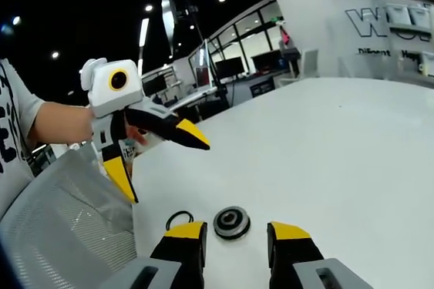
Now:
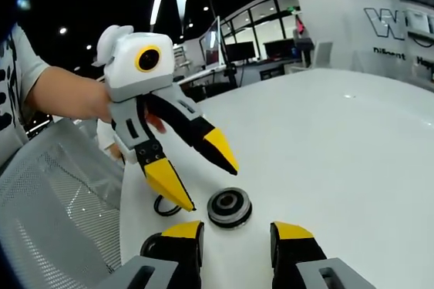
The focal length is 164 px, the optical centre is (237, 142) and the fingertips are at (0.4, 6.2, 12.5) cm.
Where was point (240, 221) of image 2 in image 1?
[240, 233]
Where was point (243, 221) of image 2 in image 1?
[243, 233]
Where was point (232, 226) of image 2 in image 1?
[234, 238]
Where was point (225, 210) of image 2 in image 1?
[228, 226]
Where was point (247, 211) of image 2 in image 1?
[246, 224]
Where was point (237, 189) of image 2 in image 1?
[237, 207]
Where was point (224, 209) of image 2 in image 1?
[227, 224]
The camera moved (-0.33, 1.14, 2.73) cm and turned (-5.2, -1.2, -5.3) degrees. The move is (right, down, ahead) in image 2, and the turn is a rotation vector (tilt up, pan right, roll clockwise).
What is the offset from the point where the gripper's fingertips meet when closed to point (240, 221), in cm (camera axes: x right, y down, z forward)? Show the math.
In image 1: (240, 233)
Lens distortion: too large to triangulate
Estimated depth ≈ 13.2 cm
Right of the camera ≈ 0.2 cm
Down from the camera ≈ 6.9 cm
From the fingertips = (right, down, depth) − fingertips = (0.2, 6.9, 13.2) − (0.4, 6.2, 12.5) = (-0.2, 0.7, 0.7) cm
Between the fingers? maybe
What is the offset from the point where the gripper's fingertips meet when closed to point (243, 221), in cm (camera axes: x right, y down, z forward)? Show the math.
In image 1: (243, 233)
Lens distortion: too large to triangulate
Estimated depth ≈ 13.5 cm
Right of the camera ≈ 0.5 cm
Down from the camera ≈ 7.1 cm
From the fingertips = (right, down, depth) − fingertips = (0.5, 7.1, 13.5) − (0.4, 6.2, 12.5) = (0.1, 0.9, 1.0) cm
Between the fingers? maybe
